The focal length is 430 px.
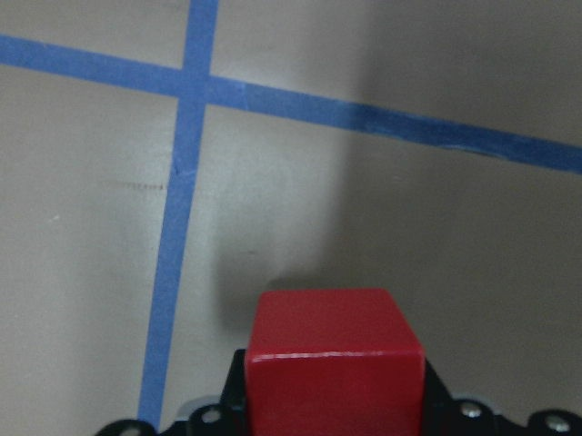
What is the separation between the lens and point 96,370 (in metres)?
0.181

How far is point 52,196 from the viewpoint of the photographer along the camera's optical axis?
16.5 cm

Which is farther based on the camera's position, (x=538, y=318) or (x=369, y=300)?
(x=538, y=318)

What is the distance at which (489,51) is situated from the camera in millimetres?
152

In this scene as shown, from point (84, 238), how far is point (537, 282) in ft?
0.599

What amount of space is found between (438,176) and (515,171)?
0.095 feet

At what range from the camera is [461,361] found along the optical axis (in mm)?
179

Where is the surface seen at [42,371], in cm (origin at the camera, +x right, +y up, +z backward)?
(-11.0, -6.7, -18.1)

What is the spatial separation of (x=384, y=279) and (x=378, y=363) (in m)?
0.055

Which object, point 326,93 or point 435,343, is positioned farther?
point 435,343

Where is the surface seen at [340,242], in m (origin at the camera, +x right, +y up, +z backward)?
(0.017, -0.010, -0.168)

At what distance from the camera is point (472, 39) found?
151 millimetres

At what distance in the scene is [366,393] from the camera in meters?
0.122

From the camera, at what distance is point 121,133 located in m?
0.159

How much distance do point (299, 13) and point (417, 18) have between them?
0.042 metres

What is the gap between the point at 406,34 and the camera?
15.1cm

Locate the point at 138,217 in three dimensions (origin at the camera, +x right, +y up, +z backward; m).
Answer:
(-0.063, 0.000, -0.166)

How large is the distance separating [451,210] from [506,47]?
0.201ft

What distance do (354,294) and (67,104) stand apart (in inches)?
4.99

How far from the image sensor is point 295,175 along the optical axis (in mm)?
163
